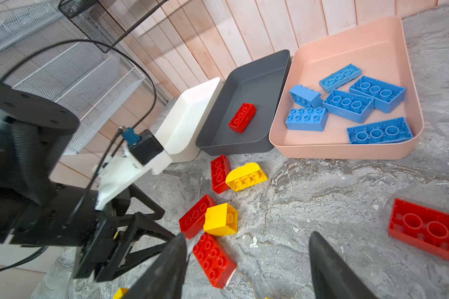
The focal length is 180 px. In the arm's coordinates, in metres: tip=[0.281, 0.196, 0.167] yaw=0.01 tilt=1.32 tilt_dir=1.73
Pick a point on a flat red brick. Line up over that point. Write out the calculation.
Flat red brick: at (442, 236)
Spot straight below the gripper: (320, 291)
Error right in the picture ≈ 0.115 m
Error up in the picture ≈ 0.023 m
Picture right, in the arm's axes = (cos(yaw), sin(yaw)) = (cos(0.01), sin(0.01)) = (1.000, 0.010)
Picture up, in the arm's axes = (-sin(yaw), cos(yaw)) = (-0.010, 1.000)
Move = error right · picture right + error up · picture up = 0.115 · (1.000, 0.010) + 0.023 · (-0.010, 1.000) = (0.115, 0.024) m
Target = tip + move = (0.281, 0.196) + (0.115, 0.024) = (0.396, 0.220) m
Distance to move = √(0.115² + 0.024²) = 0.117 m
Lined up already (within 0.02 m)? 0.117 ≥ 0.02, so no
